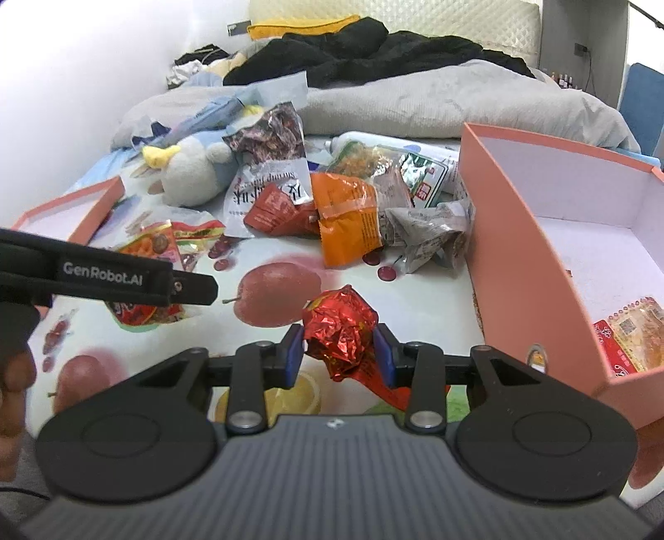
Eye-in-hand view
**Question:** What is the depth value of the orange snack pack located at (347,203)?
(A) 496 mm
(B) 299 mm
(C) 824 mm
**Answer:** B

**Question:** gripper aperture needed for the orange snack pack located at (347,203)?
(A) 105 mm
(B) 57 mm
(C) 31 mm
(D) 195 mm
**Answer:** B

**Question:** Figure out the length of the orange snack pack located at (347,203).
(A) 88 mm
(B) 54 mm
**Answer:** A

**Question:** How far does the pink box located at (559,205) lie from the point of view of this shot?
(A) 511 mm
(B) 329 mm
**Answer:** B

